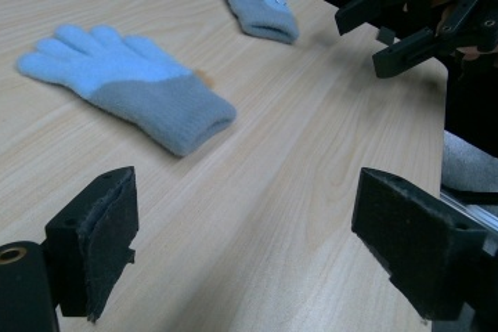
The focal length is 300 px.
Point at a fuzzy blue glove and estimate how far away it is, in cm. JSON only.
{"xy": [116, 69], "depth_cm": 18.9}
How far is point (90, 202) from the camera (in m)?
0.072
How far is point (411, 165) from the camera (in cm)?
22.3
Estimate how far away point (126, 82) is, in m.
0.182
